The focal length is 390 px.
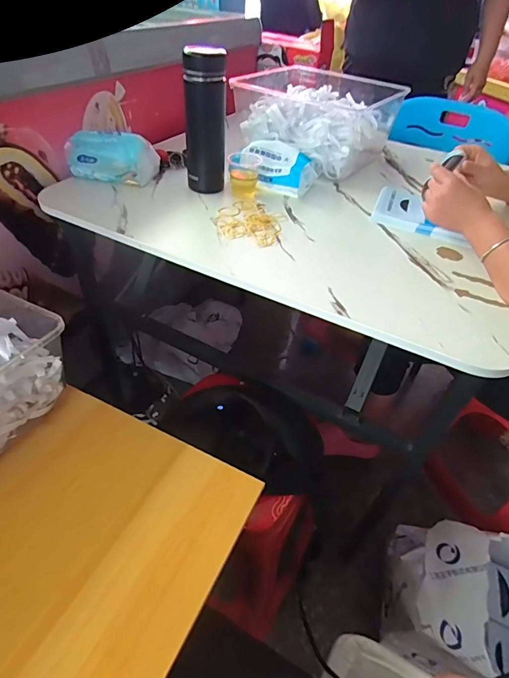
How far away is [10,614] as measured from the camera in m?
0.394

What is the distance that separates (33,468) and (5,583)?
0.130 meters

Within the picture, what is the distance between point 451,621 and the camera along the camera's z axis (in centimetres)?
70.6

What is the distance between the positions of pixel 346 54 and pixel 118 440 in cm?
159.7

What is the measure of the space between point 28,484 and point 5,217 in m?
0.481

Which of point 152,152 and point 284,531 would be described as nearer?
point 284,531

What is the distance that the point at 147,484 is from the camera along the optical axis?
49.7cm

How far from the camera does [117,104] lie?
83.4cm

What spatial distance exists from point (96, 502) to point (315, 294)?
15.17 inches

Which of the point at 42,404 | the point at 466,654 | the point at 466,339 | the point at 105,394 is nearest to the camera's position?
the point at 466,339

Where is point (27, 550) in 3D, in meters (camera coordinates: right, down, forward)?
(-0.254, 0.238, 0.440)

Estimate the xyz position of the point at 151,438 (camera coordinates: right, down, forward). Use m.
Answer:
(-0.142, 0.138, 0.540)

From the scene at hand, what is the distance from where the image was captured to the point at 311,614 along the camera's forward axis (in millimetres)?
873

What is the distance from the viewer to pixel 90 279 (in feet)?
2.767

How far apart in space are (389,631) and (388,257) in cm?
73.1

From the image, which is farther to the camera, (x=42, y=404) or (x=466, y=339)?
(x=42, y=404)

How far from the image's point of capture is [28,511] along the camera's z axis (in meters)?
0.468

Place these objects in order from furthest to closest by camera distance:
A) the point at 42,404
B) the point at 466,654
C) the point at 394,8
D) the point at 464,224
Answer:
the point at 394,8, the point at 466,654, the point at 464,224, the point at 42,404

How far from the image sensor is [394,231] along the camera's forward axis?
67.3 centimetres

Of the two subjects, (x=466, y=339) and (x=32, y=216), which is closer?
(x=466, y=339)

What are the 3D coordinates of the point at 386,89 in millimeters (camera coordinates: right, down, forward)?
(299, -565, 887)

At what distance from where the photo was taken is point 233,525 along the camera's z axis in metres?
0.463

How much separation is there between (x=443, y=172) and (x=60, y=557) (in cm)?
74.6
